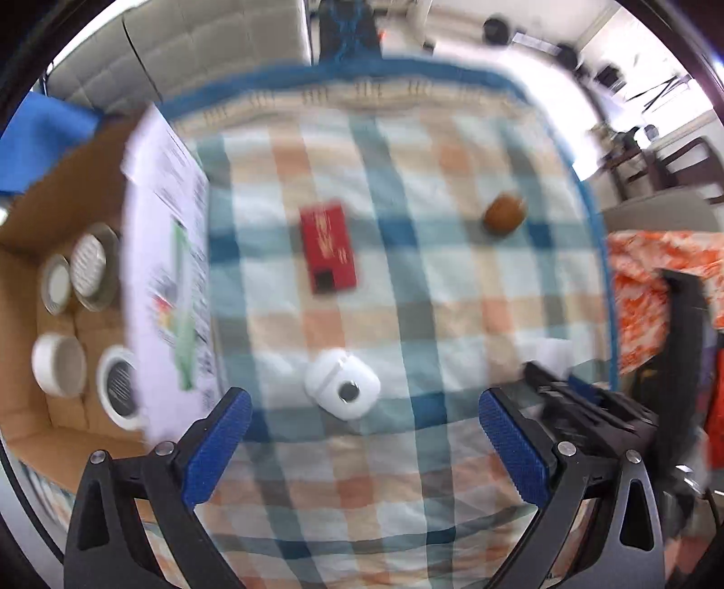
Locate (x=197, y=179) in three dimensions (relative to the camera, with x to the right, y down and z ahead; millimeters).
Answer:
(-131, -102, 177)

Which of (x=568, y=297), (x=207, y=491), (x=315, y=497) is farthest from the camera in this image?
(x=568, y=297)

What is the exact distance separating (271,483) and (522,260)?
292 millimetres

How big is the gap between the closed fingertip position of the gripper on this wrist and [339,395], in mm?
63

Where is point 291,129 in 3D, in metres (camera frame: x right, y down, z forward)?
(-0.062, -0.157, 0.204)

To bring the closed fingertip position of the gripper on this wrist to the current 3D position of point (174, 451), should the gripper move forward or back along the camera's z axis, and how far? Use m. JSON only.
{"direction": "back", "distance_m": 0.069}

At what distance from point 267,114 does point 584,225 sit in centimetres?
32.0

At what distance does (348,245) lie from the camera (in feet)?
0.668

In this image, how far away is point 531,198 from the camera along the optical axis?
210 mm

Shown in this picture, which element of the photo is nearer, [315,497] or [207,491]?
[207,491]

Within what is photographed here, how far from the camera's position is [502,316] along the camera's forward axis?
0.212 meters

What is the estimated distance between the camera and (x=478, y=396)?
20.8 cm

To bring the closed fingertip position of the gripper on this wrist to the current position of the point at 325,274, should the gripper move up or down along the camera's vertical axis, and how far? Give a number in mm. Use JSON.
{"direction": "up", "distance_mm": 59}

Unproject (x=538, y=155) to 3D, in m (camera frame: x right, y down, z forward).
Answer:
(0.171, -0.147, 0.200)

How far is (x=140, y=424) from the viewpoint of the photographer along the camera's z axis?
0.289 ft

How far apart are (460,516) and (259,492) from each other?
0.185 metres

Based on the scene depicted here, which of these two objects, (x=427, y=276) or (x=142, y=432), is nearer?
(x=142, y=432)

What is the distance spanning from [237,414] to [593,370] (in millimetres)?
317

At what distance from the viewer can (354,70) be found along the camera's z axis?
20.2 cm

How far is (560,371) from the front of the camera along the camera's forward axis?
0.579ft

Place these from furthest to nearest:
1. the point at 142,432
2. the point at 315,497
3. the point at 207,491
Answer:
the point at 315,497, the point at 142,432, the point at 207,491

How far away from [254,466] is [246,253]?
0.573 feet

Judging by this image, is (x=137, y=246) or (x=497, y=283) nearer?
(x=137, y=246)

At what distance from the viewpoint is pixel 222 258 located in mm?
202

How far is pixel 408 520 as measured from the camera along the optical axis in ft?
0.634

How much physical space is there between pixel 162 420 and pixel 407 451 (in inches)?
6.98

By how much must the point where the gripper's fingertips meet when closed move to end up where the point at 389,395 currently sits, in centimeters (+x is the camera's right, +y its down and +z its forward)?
(2.2, 3.2, 7.3)
